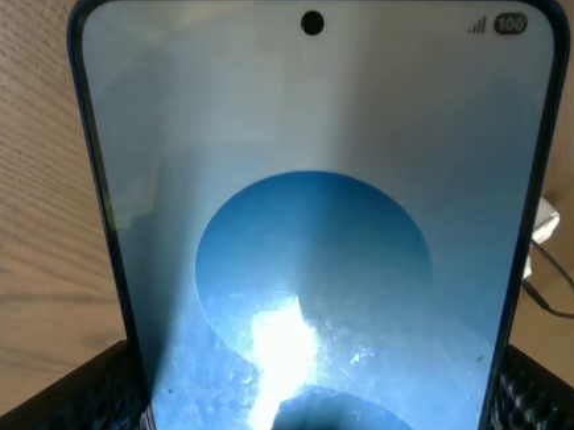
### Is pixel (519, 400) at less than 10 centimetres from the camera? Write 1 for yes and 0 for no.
1

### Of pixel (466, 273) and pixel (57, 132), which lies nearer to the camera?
pixel (466, 273)

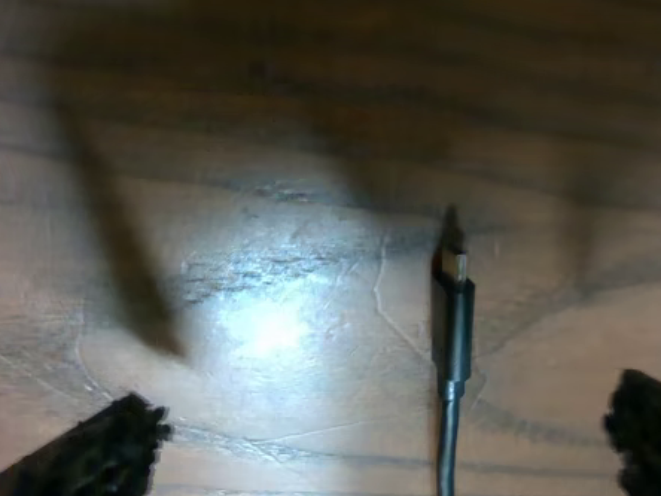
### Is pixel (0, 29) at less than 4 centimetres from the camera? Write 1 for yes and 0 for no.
0

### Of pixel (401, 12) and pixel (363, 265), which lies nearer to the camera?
pixel (401, 12)

